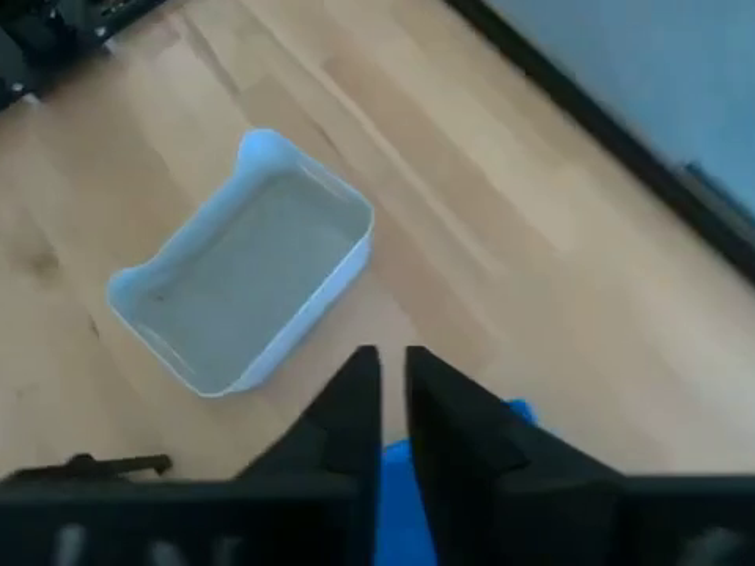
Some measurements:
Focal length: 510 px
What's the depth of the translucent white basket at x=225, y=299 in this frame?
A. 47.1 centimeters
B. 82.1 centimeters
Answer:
A. 47.1 centimeters
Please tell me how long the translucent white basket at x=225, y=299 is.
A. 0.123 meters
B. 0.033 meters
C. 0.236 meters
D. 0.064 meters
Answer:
C. 0.236 meters
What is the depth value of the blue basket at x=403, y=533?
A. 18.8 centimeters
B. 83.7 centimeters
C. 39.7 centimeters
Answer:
C. 39.7 centimeters
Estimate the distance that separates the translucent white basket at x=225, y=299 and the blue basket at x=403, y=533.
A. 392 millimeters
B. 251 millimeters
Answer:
B. 251 millimeters
